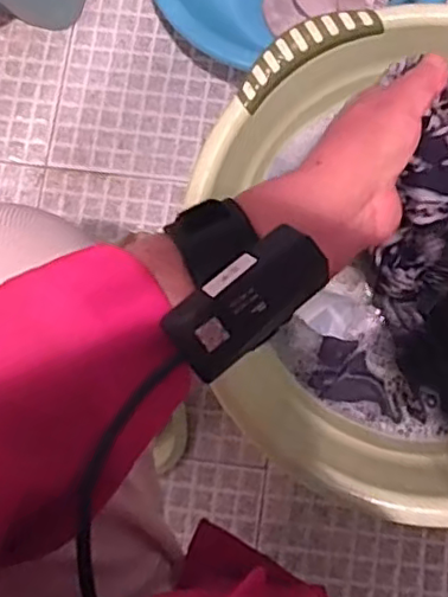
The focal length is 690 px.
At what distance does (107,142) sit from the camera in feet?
2.68

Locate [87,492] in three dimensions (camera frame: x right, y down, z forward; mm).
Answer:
(-50, 70, 291)

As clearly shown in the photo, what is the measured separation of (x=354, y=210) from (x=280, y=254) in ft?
0.25

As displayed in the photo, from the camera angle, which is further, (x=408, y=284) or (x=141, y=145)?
(x=141, y=145)

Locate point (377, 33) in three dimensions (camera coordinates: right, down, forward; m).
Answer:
(0.138, -0.241, 0.587)

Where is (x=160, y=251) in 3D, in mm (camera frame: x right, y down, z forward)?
(-29, -23, 330)

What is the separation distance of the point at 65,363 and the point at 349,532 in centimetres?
55.4

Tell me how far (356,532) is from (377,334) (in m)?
0.22

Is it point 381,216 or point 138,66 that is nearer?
point 381,216

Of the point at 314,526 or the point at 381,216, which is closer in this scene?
the point at 381,216

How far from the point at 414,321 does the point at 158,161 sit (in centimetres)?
34.9

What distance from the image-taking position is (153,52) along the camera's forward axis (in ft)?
2.65

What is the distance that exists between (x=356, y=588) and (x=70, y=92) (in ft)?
2.06

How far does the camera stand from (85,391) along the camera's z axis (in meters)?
0.30

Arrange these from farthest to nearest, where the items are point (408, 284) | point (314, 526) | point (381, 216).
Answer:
point (314, 526)
point (408, 284)
point (381, 216)

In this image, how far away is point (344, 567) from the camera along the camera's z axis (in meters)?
0.77

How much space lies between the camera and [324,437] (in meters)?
0.62

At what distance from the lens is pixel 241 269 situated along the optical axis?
29.6 centimetres

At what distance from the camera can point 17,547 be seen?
1.096ft

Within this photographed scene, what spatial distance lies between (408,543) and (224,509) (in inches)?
7.71

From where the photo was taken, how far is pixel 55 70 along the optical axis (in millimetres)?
826

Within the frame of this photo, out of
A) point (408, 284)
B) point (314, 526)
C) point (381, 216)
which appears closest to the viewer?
point (381, 216)

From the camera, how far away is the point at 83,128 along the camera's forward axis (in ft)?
2.69
